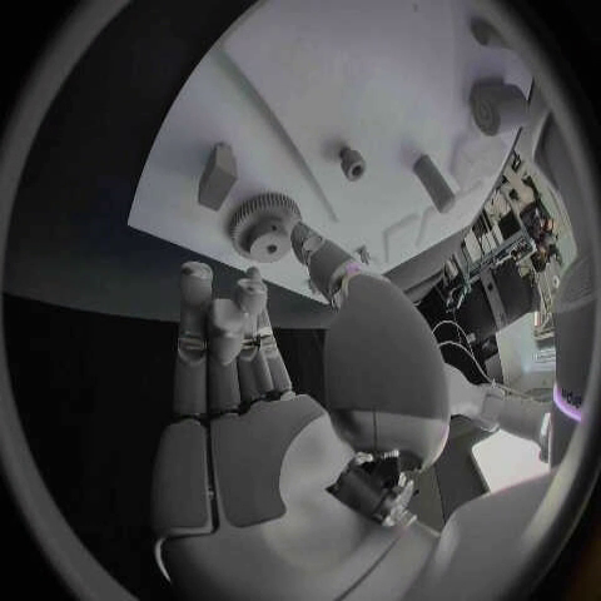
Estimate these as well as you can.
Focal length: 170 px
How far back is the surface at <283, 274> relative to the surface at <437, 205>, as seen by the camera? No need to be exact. Around 0.14 m.
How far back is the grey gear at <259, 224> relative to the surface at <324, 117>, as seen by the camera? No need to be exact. Around 0.05 m.
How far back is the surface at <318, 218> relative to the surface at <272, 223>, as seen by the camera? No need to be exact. Around 0.03 m.
